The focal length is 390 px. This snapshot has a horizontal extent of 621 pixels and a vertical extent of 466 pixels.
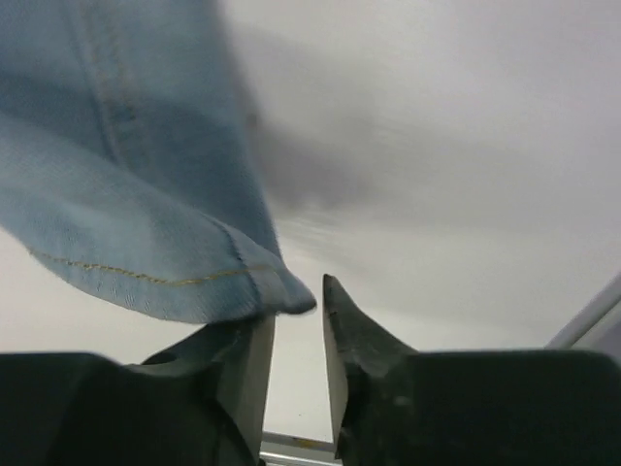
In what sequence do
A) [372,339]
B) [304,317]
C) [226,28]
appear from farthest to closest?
[304,317]
[226,28]
[372,339]

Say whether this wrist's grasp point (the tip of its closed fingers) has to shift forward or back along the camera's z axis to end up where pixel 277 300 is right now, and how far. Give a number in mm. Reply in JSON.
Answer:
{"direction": "back", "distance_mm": 29}

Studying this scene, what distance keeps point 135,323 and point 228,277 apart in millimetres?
154

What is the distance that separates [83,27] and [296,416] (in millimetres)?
284

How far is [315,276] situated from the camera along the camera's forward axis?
207 mm

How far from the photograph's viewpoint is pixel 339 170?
16.8 cm

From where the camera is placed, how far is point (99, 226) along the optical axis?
13.5 centimetres

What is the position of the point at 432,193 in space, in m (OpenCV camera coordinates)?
(0.055, -0.019, 0.175)

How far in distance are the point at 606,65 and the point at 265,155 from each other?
0.440 ft

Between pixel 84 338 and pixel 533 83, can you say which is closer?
pixel 533 83

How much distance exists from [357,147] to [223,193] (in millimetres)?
59

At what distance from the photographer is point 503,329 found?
23.5 centimetres

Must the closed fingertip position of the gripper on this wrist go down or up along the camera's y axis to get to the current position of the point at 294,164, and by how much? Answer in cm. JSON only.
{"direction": "up", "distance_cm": 5.0}

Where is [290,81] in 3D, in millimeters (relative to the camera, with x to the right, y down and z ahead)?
(-8, -59, 145)

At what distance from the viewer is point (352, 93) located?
147 millimetres

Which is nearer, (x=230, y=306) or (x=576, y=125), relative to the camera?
(x=230, y=306)

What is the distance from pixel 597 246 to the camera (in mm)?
193

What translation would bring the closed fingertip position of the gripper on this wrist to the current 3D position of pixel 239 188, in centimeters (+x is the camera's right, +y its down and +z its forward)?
(-2.4, -3.8, 0.2)

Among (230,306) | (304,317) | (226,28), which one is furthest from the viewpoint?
(304,317)

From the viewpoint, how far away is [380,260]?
0.656 ft

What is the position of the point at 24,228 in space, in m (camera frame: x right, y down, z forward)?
(-0.109, -0.003, 0.143)

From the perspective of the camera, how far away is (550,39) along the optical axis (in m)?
0.135

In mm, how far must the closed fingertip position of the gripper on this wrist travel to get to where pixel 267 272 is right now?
30

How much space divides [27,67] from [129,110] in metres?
0.032

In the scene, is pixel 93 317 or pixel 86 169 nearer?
pixel 86 169

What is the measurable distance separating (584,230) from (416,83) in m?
0.117

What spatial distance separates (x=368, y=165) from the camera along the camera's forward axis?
16.6cm
